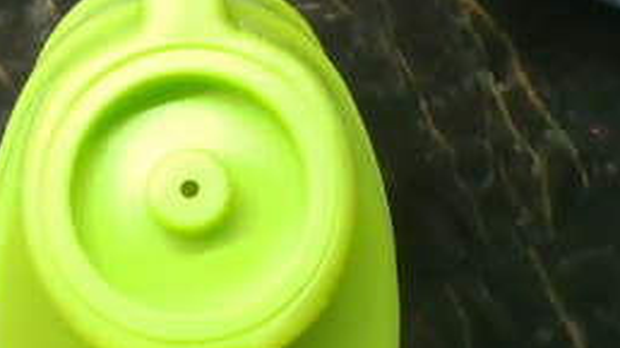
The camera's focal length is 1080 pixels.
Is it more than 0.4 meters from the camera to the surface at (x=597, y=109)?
yes
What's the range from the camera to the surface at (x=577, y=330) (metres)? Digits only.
0.522
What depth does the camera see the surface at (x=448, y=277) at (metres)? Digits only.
0.511
